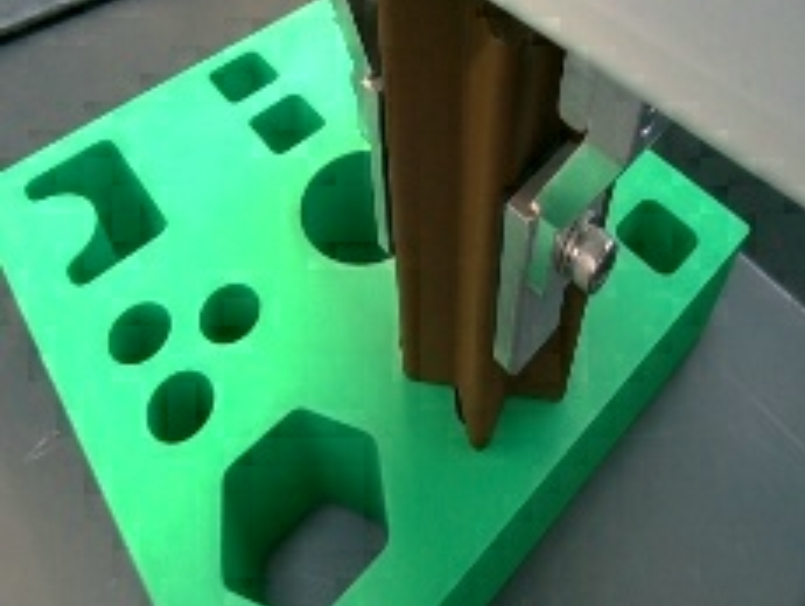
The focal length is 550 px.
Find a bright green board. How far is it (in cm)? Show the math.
Position in the image: (204, 183)
Edges: (42, 153), (529, 542)
Size in pixels = sqrt((529 - 42)^2 + (542 - 153)^2) = 623 px
True size ≈ 23.8 cm
Depth = focal length * true size / size in pixels = 550 * 23.8 / 623 = 21.0 cm
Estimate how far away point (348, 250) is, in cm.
26.5
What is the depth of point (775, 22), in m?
0.062
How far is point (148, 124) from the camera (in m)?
0.245
